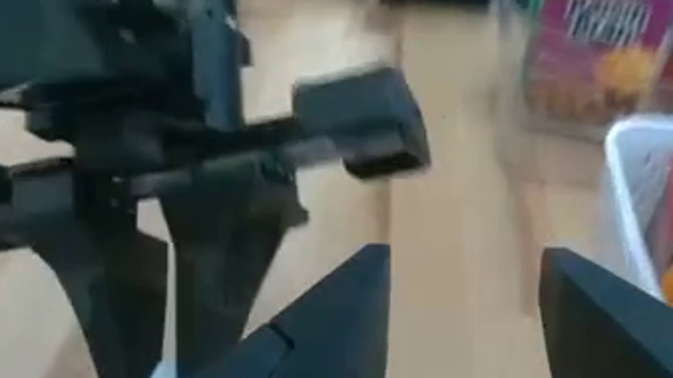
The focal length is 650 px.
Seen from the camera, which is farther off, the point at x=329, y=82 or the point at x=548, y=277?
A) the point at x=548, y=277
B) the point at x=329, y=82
B
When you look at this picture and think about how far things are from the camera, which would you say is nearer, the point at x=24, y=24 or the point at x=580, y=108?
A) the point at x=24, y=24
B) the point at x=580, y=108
A
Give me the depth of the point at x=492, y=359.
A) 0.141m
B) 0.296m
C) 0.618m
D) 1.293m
B
